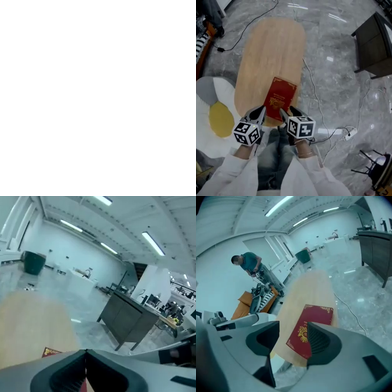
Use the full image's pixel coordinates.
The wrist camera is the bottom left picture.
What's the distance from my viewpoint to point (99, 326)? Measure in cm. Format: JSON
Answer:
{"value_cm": 184.8}
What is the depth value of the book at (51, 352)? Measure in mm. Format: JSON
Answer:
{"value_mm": 303}
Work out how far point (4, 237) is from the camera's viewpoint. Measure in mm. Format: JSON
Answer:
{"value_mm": 1913}
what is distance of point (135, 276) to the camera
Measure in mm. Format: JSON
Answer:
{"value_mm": 5761}
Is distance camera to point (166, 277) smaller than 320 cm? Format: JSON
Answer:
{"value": false}
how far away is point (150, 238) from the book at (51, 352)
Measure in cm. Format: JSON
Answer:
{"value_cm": 351.1}
